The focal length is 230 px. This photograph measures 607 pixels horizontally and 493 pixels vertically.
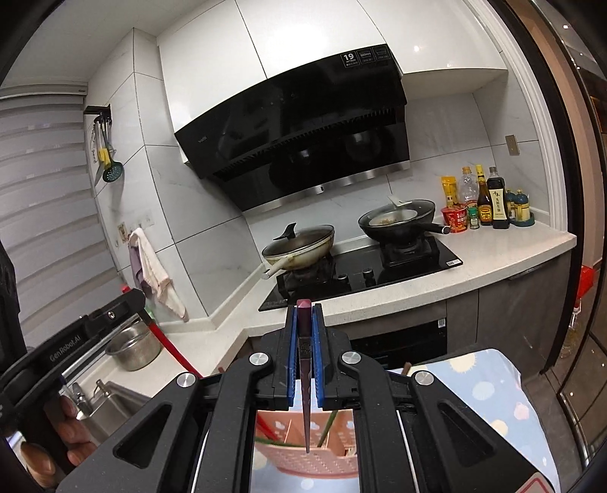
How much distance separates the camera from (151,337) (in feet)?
2.372

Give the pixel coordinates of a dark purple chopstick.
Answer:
[305,398]

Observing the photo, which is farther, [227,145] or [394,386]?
[227,145]

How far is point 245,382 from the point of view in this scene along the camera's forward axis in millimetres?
67

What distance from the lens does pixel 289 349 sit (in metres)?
0.088

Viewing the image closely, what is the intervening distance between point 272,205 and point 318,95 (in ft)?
2.034

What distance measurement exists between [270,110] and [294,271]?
0.660 meters

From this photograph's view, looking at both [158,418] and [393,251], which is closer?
[158,418]

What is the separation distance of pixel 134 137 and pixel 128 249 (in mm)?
481

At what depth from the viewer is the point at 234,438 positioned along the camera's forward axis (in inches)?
1.76

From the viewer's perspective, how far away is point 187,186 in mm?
863

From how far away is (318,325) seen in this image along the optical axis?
0.103 meters

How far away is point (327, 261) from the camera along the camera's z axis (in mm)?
1024

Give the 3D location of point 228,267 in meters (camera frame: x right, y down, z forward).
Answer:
(-0.346, 0.058, 1.033)

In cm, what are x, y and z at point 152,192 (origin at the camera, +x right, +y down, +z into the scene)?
(-55.2, -22.5, 70.0)

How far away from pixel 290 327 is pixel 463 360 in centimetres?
49.0

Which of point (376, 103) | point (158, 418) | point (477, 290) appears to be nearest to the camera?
point (158, 418)

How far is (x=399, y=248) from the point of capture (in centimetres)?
87.7
